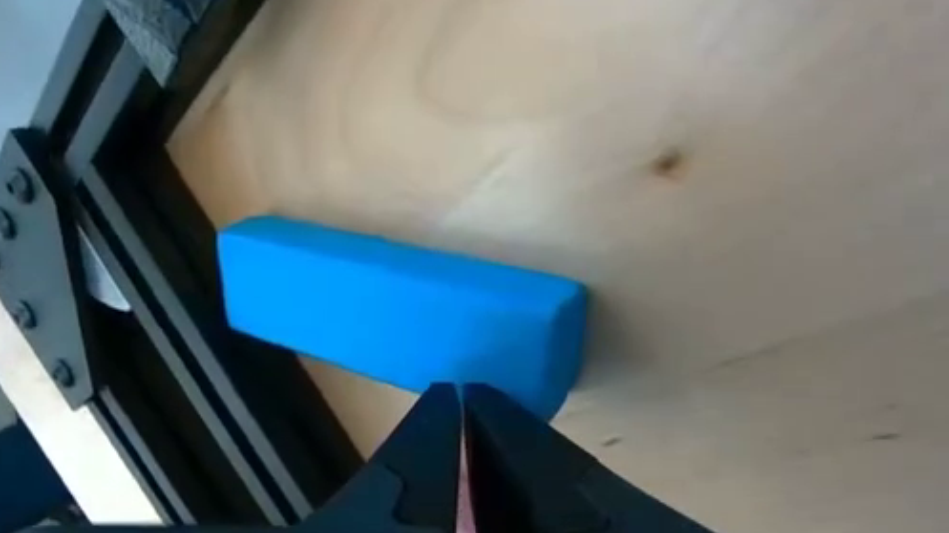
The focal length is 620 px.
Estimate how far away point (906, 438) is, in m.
0.087
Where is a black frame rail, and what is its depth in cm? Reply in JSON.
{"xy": [203, 400], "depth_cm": 15.4}
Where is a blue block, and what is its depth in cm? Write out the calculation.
Location: (424, 316)
Edge pixels: (382, 381), (411, 247)
Size in the image = sqrt((411 - 382)**2 + (381 - 247)**2) = 137 px
Physical size ~ 2.7 cm
Distance = focal length * physical size / size in the image = 620 * 2.7 / 137 = 12.2 cm
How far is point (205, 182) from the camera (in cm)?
15.0
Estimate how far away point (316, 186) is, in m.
0.131
